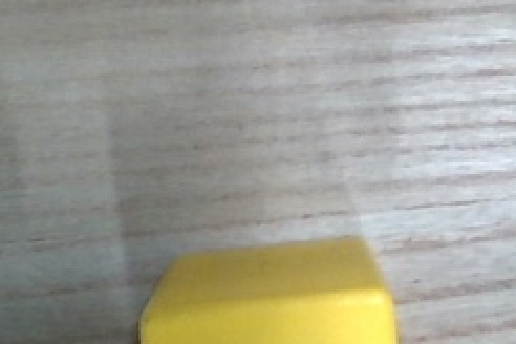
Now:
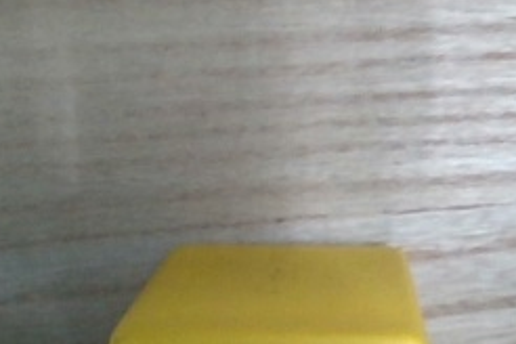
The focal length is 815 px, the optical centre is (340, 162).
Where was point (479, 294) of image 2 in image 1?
[479, 278]
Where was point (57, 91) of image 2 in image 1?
[118, 109]
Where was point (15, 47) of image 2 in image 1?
[82, 73]
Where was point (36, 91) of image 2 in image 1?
[100, 109]
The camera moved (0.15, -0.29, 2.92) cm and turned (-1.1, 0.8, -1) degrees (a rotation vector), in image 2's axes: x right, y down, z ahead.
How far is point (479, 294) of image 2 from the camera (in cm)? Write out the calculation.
Match in image 1: (479, 278)
Lens distortion: small
Corrected for the turn = (479, 278) rotated by (1.1, -0.8, 1) degrees = (465, 264)
Disparity in y = 264 - 294 = -30 px
Pixels from centre = 264 - 162 = 102 px
Depth = (focal length * move down - pixels from centre * move ahead) / disparity = (815 * (-0.29) - 102 * 2.92) / (-30) = (-236.35 - 297.84) / (-30) = -534.19 / (-30) = 17.8 cm
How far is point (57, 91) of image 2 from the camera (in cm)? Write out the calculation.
Match in image 1: (118, 109)
Lens distortion: small
Corrected for the turn = (118, 109) rotated by (1.1, -0.8, 1) degrees = (106, 89)
Disparity in x = 106 - 57 = 49 px
Pixels from centre = 106 - 340 = -234 px
Depth = (focal length * move right - pixels from centre * move ahead) / disparity = (815 * 0.15 - (-234) * 2.92) / 49 = (122.25 - (-683.28)) / 49 = 805.53 / 49 = 16.4 cm
